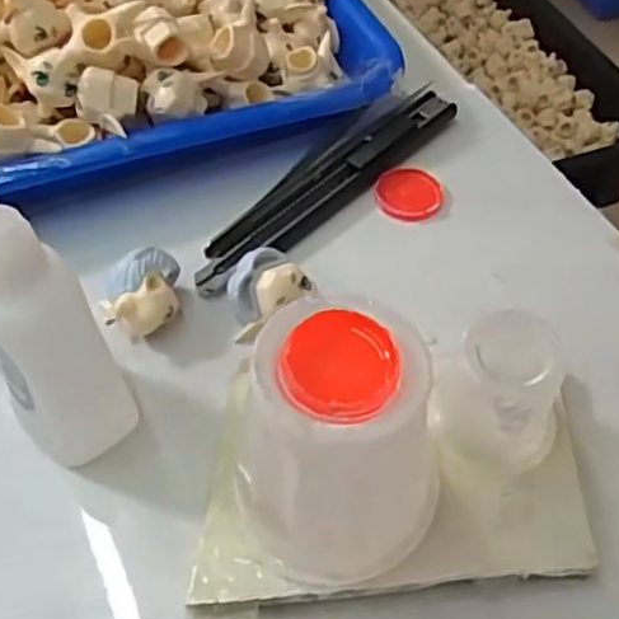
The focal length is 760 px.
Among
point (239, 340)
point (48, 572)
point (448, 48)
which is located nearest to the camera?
point (48, 572)

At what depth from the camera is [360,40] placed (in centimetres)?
31.8

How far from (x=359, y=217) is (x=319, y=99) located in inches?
1.87

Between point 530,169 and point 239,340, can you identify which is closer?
point 239,340

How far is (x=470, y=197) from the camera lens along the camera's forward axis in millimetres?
296

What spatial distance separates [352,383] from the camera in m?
0.17

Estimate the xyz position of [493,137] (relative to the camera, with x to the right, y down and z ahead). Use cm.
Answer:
(7.8, -7.2, 32.0)

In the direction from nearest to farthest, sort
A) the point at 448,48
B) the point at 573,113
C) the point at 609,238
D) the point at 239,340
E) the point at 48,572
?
the point at 48,572, the point at 239,340, the point at 609,238, the point at 573,113, the point at 448,48

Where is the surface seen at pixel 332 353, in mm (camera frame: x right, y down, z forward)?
(5, 10, 170)

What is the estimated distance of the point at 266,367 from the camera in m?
0.17

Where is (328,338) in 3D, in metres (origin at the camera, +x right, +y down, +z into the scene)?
(0.004, 0.007, 0.172)

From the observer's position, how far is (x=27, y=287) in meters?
0.18

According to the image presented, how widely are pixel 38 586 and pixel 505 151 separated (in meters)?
0.23

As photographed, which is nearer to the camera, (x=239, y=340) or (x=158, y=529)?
(x=158, y=529)

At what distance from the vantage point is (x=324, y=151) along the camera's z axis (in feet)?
1.00

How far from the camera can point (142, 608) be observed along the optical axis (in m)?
0.20

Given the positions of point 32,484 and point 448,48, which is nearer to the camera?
point 32,484

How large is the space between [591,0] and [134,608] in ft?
5.90

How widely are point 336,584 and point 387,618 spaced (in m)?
0.02

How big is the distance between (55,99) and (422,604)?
208mm

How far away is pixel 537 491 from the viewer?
213 millimetres

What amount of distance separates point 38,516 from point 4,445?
0.03 m

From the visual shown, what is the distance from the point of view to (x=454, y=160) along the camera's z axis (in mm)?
310
